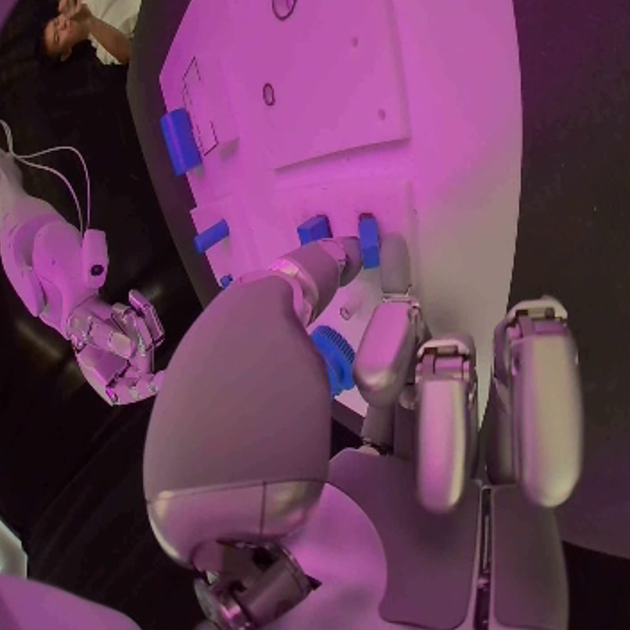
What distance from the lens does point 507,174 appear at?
0.075 m

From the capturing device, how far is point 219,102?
0.557 ft

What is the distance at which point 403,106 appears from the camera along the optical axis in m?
0.090

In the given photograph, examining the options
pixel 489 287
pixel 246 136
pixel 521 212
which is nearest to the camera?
pixel 521 212

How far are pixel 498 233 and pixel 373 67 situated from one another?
0.086m

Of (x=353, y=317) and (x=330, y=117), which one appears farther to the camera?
(x=353, y=317)

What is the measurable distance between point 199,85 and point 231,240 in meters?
0.136

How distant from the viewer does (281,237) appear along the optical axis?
21.0 cm

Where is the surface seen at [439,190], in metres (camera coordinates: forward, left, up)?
(0.101, -0.058, 0.049)

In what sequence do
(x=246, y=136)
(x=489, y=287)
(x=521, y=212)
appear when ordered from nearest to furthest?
(x=521, y=212), (x=489, y=287), (x=246, y=136)

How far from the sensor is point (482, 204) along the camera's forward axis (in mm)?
89

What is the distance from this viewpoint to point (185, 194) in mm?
370

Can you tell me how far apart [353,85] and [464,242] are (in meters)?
0.084

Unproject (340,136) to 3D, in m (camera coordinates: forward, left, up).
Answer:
(0.118, -0.012, 0.077)

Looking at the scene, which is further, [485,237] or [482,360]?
[482,360]

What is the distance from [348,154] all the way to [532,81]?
9.8 centimetres

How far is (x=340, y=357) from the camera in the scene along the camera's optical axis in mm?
215

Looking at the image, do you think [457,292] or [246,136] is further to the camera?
[246,136]

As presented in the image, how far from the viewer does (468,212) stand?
96 millimetres

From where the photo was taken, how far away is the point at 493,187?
0.082 meters

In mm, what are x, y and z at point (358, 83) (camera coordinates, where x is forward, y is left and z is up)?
(96, -18, 90)

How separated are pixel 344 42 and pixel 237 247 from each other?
0.686 feet
